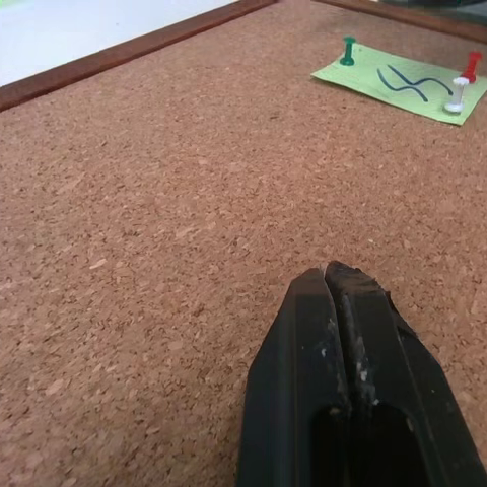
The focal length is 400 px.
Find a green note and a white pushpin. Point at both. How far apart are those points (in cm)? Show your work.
Green note: at (403, 82), depth ~ 18.6 cm
White pushpin: at (458, 93), depth ~ 16.6 cm
Difference across the image ~ 2.2 cm
Depth difference = 18.6 - 16.6 = 2.0 cm
Straight-line distance = sqrt(difference across the image**2 + depth difference**2) = sqrt(2.2**2 + 2.0**2) = 3.0 cm
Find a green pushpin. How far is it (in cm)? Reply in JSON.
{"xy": [348, 49], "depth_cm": 19.9}
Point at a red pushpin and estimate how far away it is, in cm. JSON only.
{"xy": [473, 66], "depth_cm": 18.7}
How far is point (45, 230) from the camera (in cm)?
12.1
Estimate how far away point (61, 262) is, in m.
0.112
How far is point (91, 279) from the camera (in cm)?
10.8
